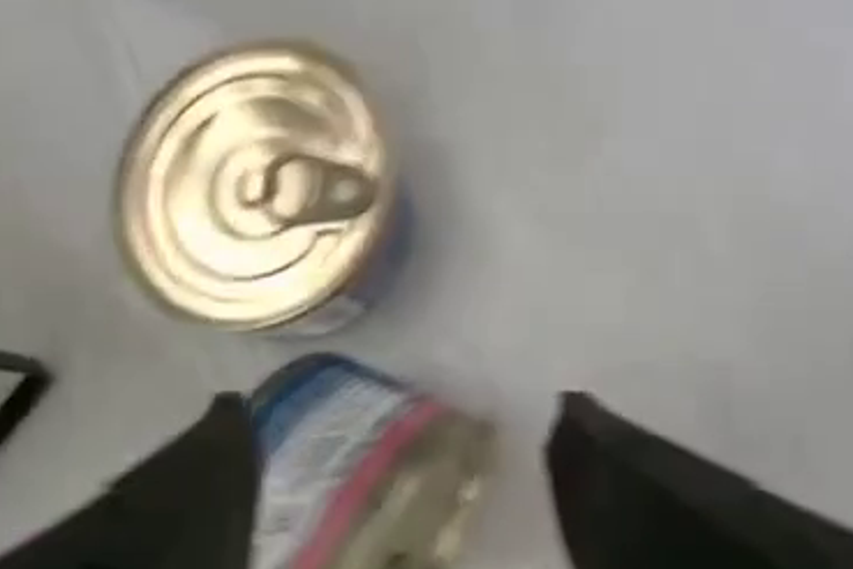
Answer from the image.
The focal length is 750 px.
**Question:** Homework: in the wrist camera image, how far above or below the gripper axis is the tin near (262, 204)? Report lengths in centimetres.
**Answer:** up: 1.1 cm

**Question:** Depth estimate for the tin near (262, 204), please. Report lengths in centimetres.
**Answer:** about 20.5 cm

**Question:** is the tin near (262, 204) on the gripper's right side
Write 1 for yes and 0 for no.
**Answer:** 0

